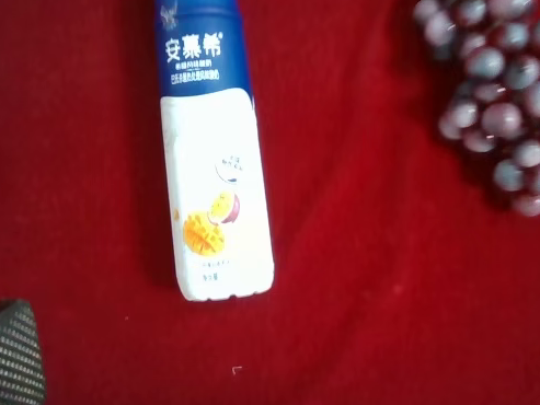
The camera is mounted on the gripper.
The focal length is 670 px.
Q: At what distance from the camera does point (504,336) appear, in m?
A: Around 0.390 metres.
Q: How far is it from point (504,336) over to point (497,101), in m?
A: Looks like 0.138 metres.
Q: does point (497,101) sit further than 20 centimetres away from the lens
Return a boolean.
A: true
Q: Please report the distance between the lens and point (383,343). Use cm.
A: Maybe 38.0 centimetres.
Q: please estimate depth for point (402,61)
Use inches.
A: Estimated at 15.2 inches.
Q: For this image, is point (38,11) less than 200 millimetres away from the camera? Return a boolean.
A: false
